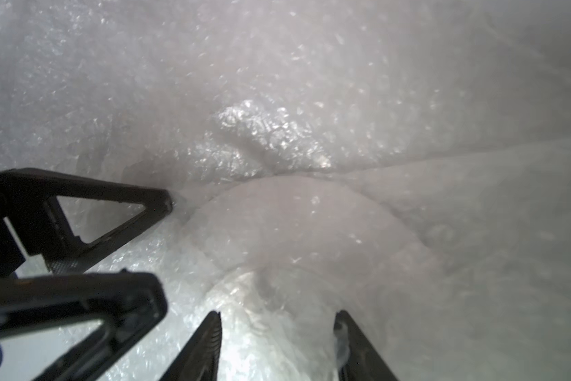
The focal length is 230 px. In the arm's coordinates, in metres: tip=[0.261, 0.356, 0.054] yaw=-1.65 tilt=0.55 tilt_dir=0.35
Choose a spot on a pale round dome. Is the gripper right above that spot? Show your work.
Pale round dome: pixel (299, 231)
Going straight down, the gripper lands at: (294, 290)
Offset right in the picture: about 0.004 m
Offset up in the picture: about 0.031 m
Picture right, in the arm's axes = (cos(yaw), sin(yaw)) = (cos(-1.65), sin(-1.65)) = (-0.079, -0.997)
Picture up, in the arm's axes = (-sin(yaw), cos(yaw)) = (0.997, -0.079)
Move = offset right * picture right + offset up * picture up = 0.004 * (-0.079, -0.997) + 0.031 * (0.997, -0.079) = (0.031, -0.006) m
Goal = tip + move = (0.261, 0.356) + (0.031, -0.006) = (0.292, 0.350) m
Distance to move = sqrt(0.031^2 + (-0.006)^2) = 0.032 m
Lined up (within 0.02 m)? 0.032 >= 0.02, so no
